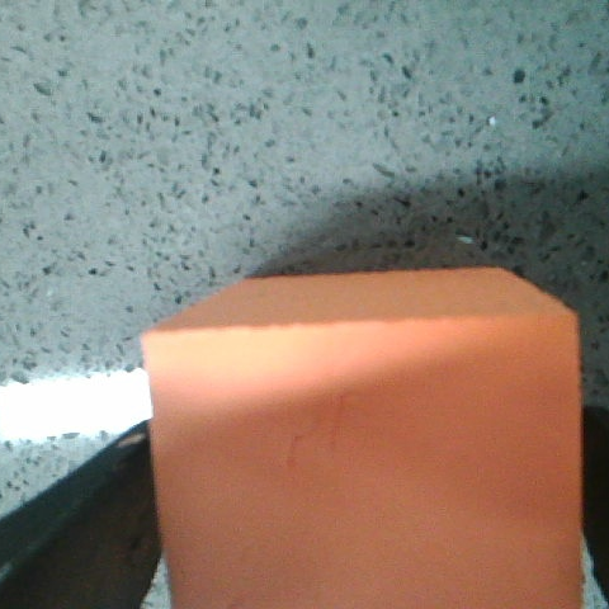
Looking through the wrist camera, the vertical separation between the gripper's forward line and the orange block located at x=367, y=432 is 2.1 centimeters up.
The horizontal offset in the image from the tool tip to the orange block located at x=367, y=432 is 0.3 centimeters to the left.
